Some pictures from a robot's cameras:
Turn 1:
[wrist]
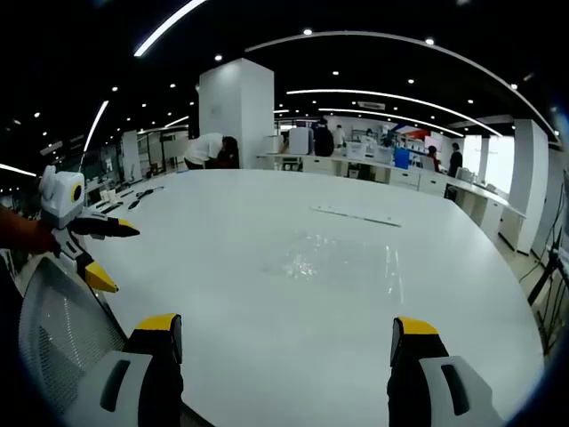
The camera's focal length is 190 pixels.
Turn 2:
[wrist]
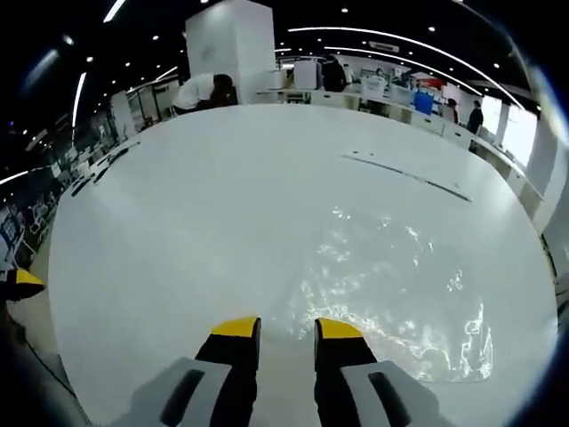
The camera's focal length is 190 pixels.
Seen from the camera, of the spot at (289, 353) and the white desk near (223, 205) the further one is the white desk near (223, 205).
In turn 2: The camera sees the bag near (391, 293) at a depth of 0.15 m.
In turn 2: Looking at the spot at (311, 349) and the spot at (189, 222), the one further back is the spot at (189, 222).
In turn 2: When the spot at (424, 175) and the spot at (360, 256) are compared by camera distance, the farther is the spot at (424, 175).
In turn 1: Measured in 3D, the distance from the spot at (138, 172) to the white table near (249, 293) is 6.34 m.
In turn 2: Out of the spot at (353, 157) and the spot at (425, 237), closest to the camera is the spot at (425, 237).
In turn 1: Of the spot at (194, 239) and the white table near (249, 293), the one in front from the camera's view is the white table near (249, 293).
